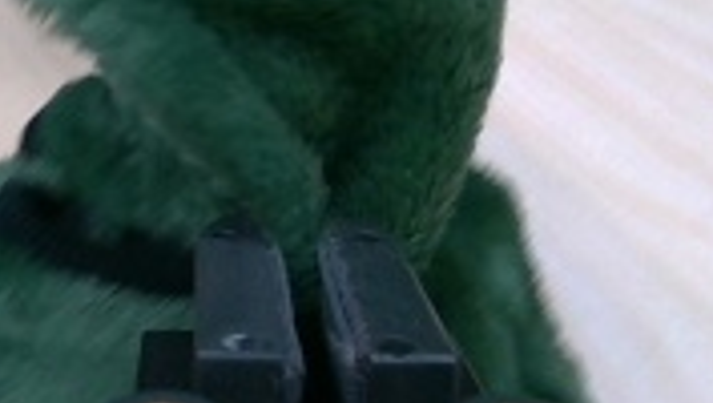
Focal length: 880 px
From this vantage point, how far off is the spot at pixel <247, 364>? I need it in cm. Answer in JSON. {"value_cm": 7.0}
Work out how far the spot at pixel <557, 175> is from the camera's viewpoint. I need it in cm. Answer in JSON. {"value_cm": 25.6}
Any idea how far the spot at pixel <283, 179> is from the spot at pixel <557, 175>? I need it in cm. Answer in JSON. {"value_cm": 17.4}
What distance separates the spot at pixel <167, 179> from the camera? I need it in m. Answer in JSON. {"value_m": 0.100}
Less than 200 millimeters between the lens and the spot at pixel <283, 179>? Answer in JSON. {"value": true}
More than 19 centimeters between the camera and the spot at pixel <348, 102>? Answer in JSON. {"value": false}
